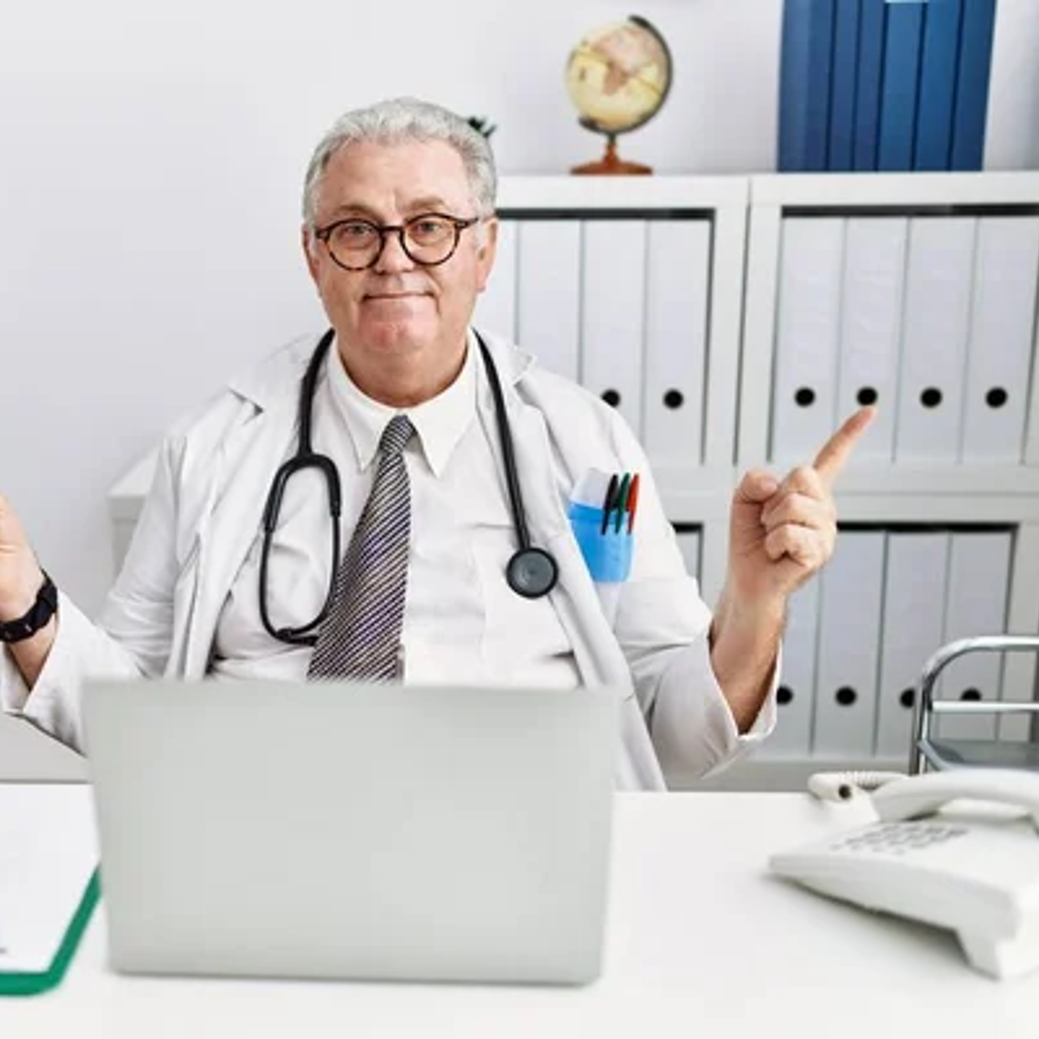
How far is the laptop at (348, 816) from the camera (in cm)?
82.7
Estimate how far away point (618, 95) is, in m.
2.154
